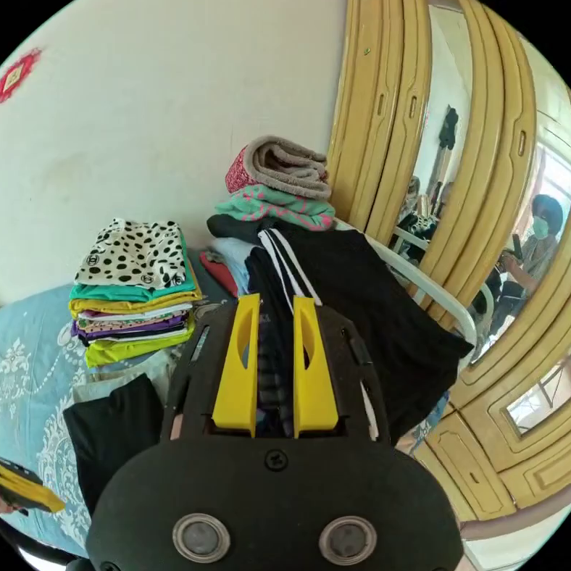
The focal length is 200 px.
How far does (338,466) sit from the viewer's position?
0.128 feet

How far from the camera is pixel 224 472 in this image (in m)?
0.036

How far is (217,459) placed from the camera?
0.128ft

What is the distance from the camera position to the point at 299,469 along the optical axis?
0.038 meters

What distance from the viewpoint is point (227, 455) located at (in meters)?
0.040

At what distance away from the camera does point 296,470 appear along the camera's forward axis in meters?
0.038

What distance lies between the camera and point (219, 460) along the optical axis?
39 mm
